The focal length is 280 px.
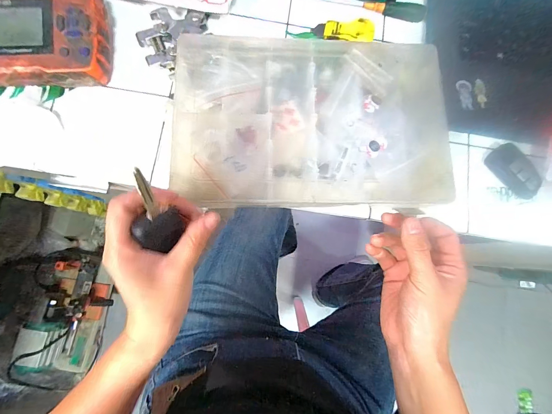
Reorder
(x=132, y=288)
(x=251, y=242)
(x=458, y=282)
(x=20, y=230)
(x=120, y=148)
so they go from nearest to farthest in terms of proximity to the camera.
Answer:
(x=132, y=288) < (x=458, y=282) < (x=120, y=148) < (x=251, y=242) < (x=20, y=230)

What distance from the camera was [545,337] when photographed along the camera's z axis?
1.018 meters

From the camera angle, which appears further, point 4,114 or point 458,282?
point 4,114

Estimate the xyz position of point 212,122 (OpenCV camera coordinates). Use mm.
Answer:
(-61, -81, 264)

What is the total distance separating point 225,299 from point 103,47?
36.7cm

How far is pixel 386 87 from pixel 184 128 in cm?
20.7

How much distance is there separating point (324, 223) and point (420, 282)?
761 mm

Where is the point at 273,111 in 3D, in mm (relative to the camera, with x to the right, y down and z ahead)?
(-2, -103, 298)

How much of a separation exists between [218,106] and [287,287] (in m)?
0.811

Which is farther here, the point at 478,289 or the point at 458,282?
the point at 478,289

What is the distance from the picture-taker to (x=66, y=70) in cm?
27.2

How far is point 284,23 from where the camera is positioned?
1.098 ft

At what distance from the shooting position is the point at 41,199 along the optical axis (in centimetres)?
51.1

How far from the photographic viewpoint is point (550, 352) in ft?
3.335

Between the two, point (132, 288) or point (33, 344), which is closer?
point (132, 288)

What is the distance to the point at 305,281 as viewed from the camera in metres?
0.998

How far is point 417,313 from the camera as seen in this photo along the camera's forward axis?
21.7 centimetres

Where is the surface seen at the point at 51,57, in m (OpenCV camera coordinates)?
(-0.218, -0.146, 0.268)

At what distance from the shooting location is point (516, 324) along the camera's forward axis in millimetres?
1049

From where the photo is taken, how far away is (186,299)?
221mm

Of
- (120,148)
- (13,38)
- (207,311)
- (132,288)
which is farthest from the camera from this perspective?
(207,311)

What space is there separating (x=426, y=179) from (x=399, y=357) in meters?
0.165

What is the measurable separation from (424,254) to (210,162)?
0.202 meters
